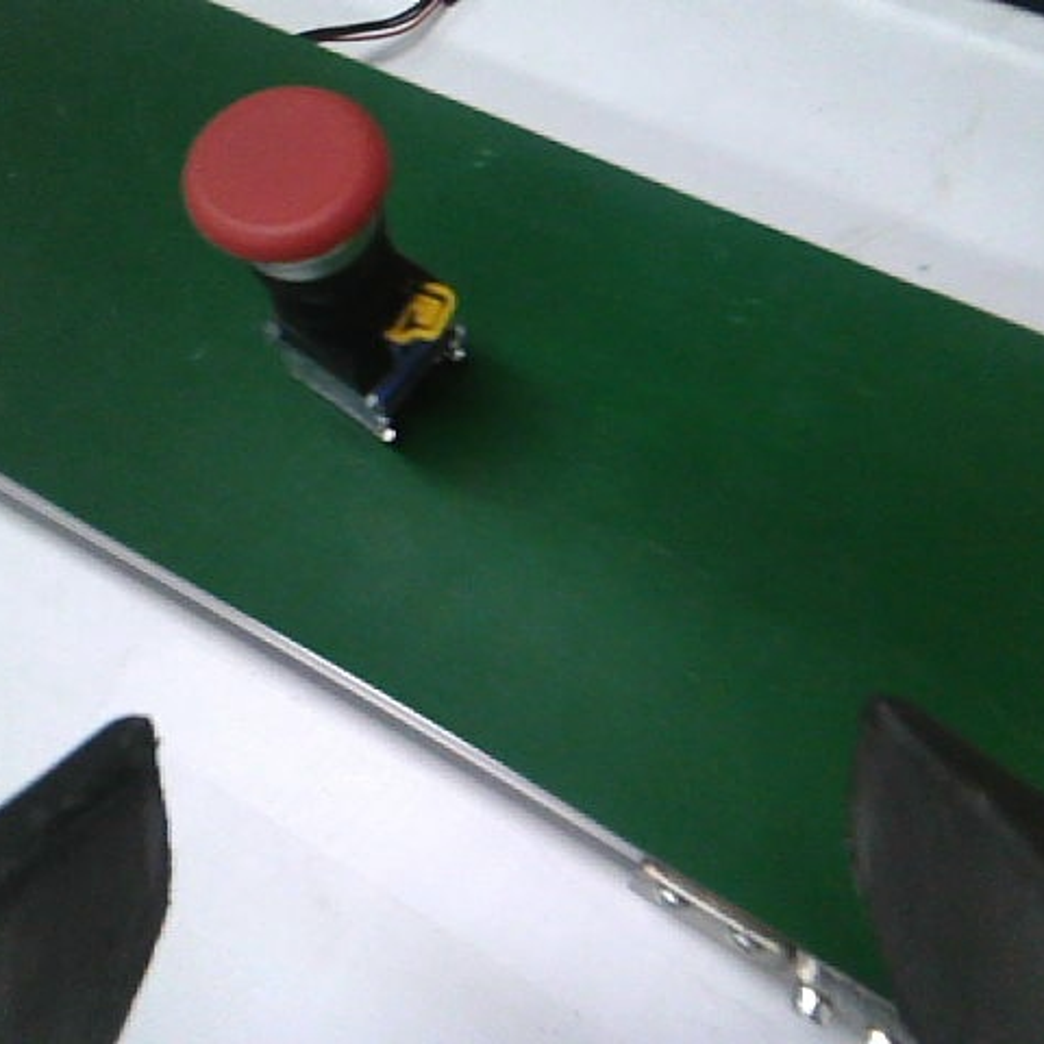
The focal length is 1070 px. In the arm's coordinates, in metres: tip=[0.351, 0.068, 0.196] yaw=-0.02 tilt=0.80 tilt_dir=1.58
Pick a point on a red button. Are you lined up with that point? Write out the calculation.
Red button: at (288, 172)
Going straight down, the gripper lands at: (550, 917)
Error right in the image ≈ -0.037 m
Error up in the image ≈ 0.103 m
Image right, in the arm's axes = (cos(yaw), sin(yaw)) = (cos(-0.02), sin(-0.02)) = (1.000, -0.020)
Image up, in the arm's axes = (-sin(yaw), cos(yaw)) = (0.020, 1.000)
Move = error right × image right + error up × image up = -0.037 × (1.000, -0.020) + 0.103 × (0.020, 1.000) = (-0.035, 0.104) m
Goal = tip + move = (0.351, 0.068) + (-0.035, 0.104) = (0.316, 0.172) m
Distance to move = √((-0.035)² + 0.104²) = 0.110 m
Lined up (within 0.02 m)? 0.110 ≥ 0.02, so no
